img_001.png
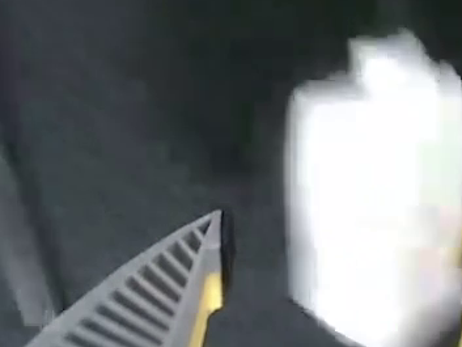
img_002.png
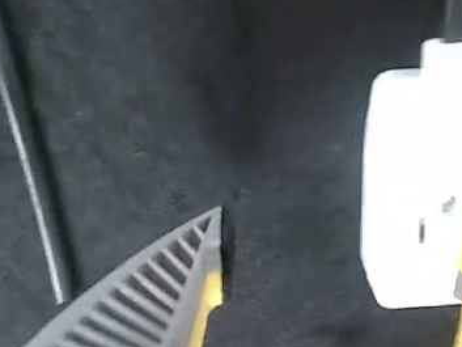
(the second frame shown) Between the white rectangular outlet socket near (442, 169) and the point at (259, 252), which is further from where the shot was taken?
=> That would be the point at (259, 252).
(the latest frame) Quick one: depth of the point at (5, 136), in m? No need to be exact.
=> 0.14 metres, roughly.
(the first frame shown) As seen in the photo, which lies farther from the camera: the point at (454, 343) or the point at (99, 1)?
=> The point at (454, 343), I'd say.
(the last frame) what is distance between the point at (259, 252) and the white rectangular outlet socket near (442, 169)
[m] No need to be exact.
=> roughly 0.05 metres
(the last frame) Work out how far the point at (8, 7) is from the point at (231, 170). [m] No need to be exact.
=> I'd say 0.06 metres.
